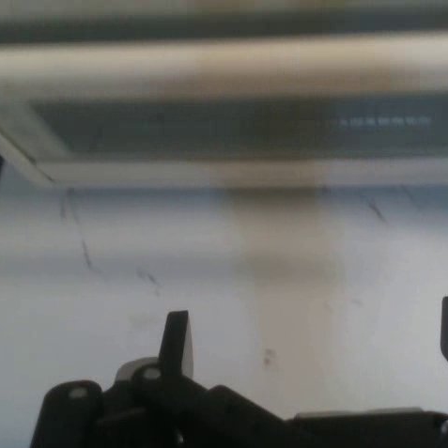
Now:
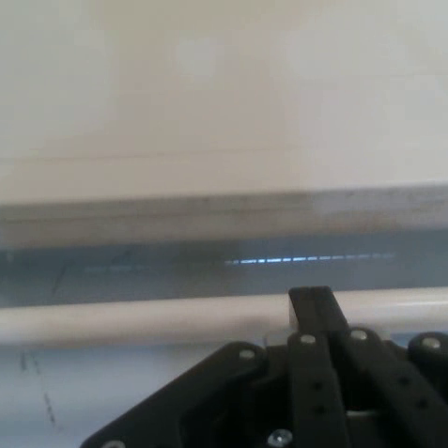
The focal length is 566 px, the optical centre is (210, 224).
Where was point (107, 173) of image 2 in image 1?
out of view
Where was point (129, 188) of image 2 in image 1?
out of view
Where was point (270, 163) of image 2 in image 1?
out of view
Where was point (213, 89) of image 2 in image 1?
out of view
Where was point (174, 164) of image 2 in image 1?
out of view
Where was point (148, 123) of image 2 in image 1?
out of view
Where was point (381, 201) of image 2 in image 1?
out of view
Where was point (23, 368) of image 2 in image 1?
[63, 217]
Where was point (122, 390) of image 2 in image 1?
[154, 241]
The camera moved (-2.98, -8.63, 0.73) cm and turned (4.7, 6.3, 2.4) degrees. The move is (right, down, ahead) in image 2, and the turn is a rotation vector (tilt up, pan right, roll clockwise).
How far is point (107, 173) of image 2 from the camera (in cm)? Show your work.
In image 1: out of view, so can't triangulate
Depth ≈ 24.5 cm
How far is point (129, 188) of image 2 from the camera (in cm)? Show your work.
In image 1: out of view, so can't triangulate
Depth ≈ 24.2 cm
